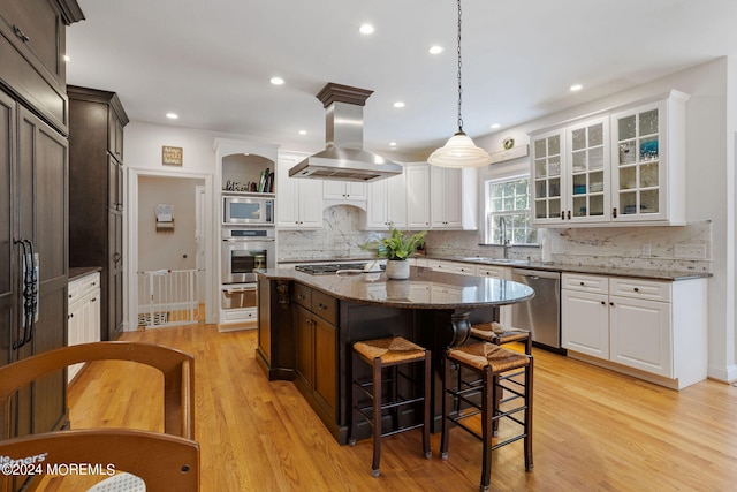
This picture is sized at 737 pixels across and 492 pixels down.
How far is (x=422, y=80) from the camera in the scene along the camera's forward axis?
3.69 meters

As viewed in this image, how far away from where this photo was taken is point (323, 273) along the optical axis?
3445 millimetres

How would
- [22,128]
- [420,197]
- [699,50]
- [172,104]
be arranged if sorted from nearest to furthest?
[22,128] < [699,50] < [172,104] < [420,197]

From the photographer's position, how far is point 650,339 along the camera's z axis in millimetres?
3189

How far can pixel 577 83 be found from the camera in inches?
148

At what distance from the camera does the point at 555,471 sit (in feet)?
6.61

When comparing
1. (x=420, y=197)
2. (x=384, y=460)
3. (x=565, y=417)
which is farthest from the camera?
(x=420, y=197)

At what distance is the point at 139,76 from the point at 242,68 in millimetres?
1024

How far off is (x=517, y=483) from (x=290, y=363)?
1.99 meters

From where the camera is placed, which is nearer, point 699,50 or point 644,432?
point 644,432

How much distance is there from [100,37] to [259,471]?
126 inches

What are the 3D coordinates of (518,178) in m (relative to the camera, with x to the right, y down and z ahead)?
(1.99, -0.90, 5.14)

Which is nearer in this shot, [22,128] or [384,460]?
[22,128]

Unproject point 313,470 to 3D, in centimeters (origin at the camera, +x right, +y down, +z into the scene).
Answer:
(-29, 118, 203)

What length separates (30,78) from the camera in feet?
6.09

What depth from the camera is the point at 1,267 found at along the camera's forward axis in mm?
1604

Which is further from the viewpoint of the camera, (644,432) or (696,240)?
(696,240)

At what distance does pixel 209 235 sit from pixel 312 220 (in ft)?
4.79

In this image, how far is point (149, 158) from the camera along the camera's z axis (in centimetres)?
504

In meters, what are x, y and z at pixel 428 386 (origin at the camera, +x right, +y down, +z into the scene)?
(0.32, 0.75, 2.07)

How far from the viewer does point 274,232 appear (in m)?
5.23

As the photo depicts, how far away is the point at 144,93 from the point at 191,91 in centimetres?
51

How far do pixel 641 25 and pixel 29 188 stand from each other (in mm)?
3868
